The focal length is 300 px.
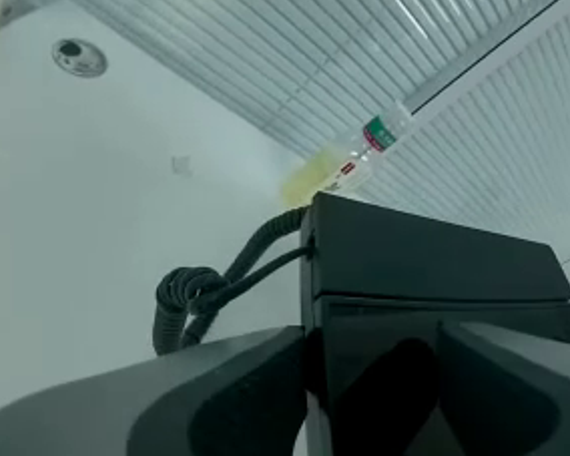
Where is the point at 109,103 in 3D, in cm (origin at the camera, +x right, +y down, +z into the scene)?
(-19.7, -12.7, 30.7)

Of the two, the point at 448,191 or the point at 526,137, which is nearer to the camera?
the point at 526,137

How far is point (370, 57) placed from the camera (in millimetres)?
406

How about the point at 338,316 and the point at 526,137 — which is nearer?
the point at 338,316

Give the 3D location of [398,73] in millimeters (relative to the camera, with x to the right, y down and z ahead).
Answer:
(175, -250, 423)

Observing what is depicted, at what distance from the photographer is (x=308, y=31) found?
0.38 meters

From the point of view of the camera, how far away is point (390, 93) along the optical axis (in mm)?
452

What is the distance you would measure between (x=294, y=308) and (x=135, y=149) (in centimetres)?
23.5

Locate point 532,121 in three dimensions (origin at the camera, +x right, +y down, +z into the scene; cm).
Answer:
(49.5, -20.8, 45.3)

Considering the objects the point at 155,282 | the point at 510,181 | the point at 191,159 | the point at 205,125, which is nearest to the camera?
the point at 155,282

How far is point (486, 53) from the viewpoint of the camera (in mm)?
350

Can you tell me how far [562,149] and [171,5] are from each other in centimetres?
83.2

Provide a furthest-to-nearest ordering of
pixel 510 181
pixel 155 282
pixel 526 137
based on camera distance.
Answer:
pixel 510 181, pixel 526 137, pixel 155 282

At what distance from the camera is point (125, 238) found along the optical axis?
0.850 ft

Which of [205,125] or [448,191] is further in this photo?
[448,191]

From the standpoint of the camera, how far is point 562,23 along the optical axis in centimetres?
29.4

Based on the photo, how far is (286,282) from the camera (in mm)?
352

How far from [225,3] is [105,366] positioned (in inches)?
16.64

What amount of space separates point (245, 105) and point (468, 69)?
369 mm

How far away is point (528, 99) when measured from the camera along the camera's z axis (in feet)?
1.37

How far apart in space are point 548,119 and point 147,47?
0.75m

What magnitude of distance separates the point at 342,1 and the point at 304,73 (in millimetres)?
124

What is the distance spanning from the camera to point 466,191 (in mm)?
615
